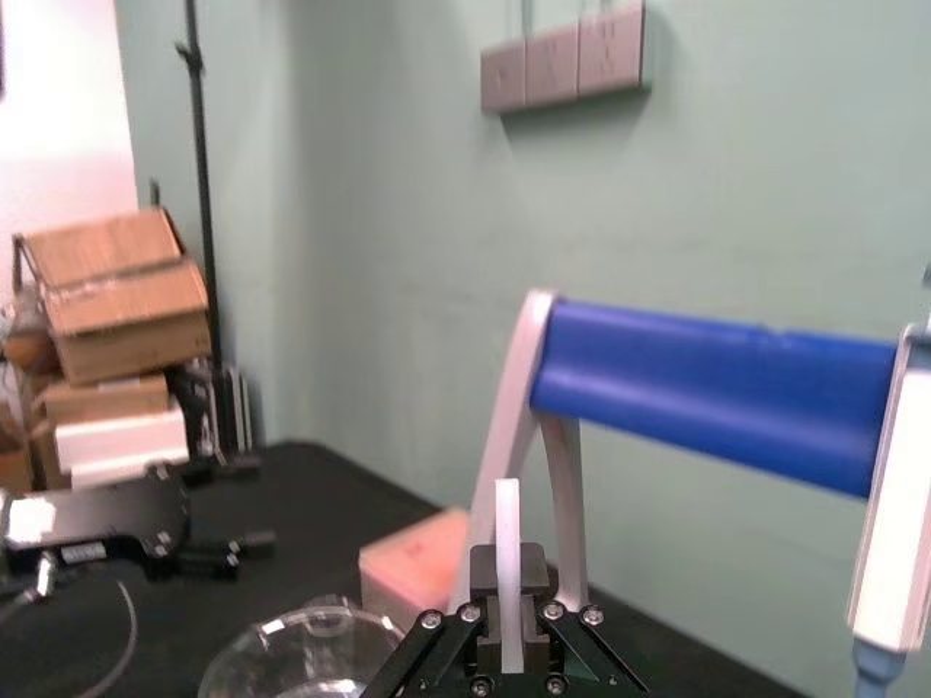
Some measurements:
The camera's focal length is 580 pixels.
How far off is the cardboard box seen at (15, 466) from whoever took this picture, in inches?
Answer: 75.6 in
